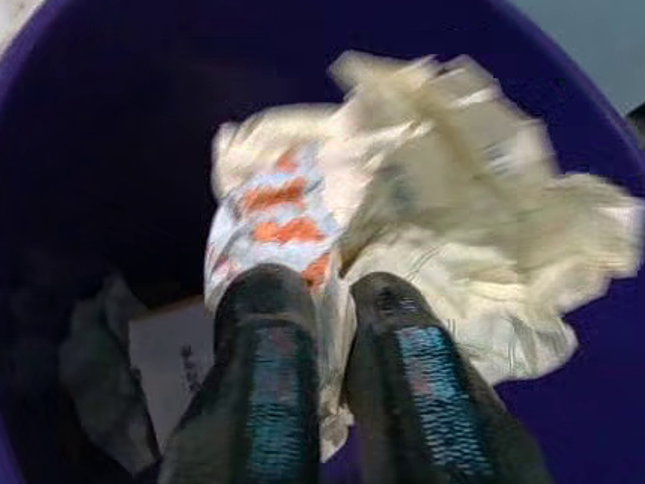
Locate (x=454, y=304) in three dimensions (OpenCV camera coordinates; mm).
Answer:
(28, 13, 132)

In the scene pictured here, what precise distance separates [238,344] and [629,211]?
0.328ft

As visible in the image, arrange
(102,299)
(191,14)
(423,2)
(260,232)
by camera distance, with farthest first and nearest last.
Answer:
1. (102,299)
2. (423,2)
3. (191,14)
4. (260,232)

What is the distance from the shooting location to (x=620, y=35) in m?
0.394

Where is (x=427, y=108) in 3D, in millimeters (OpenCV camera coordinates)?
(23, -29, 135)

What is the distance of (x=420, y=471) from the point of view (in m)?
0.061

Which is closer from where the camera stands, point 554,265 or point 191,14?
point 554,265

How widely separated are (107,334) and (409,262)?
344 mm

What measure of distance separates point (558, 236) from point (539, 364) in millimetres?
28

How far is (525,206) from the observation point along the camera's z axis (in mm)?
138

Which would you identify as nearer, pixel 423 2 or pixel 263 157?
pixel 263 157

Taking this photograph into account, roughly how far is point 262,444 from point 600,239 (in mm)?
97

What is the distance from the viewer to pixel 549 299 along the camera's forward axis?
0.428ft

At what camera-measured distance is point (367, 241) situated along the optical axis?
0.426 feet

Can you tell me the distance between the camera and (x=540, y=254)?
0.135 metres

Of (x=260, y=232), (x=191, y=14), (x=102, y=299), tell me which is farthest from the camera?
(x=102, y=299)

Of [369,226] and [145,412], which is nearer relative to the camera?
[369,226]

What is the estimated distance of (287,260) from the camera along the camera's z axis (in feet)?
0.384

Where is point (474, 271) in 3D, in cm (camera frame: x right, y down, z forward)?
(3.3, 0.6, 13.6)

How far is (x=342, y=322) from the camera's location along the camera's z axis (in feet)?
0.344

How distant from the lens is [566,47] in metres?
0.401

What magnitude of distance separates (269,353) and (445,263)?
2.94 inches

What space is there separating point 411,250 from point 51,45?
13.4cm
